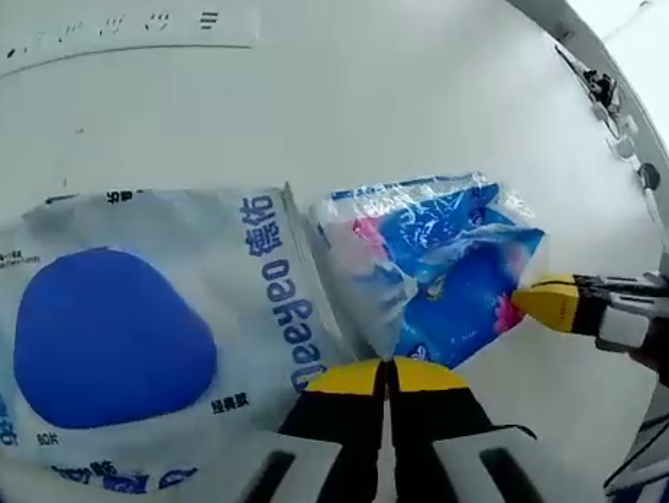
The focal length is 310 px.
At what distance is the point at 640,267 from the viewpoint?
0.383 m

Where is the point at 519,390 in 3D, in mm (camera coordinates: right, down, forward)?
(130, 107, 178)

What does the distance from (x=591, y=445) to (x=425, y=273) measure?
312 mm

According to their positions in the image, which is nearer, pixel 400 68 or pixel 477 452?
pixel 477 452

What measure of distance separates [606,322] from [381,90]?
23.2 cm

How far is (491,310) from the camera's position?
164 millimetres

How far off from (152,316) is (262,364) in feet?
0.164

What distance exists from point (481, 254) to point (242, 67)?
0.196 m

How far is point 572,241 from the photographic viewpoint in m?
0.266

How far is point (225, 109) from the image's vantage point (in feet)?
0.522

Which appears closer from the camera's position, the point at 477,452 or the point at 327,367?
the point at 477,452

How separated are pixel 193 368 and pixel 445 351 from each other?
0.377 feet

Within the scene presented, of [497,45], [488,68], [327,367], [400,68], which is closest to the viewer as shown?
[327,367]

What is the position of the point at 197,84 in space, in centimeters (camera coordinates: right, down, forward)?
(-9.0, -9.9, 15.6)

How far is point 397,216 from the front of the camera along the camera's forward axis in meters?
0.158

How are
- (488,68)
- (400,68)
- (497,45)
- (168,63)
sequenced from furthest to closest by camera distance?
(497,45)
(488,68)
(400,68)
(168,63)

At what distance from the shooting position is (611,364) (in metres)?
0.241

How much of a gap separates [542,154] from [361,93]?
24.9 centimetres

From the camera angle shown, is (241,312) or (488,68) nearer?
(241,312)

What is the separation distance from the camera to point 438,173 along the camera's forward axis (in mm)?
208

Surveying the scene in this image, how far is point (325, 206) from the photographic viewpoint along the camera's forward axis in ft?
0.474

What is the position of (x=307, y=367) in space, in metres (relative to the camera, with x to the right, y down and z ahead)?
(-0.012, 0.048, 0.122)

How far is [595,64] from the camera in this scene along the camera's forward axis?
114.2 cm
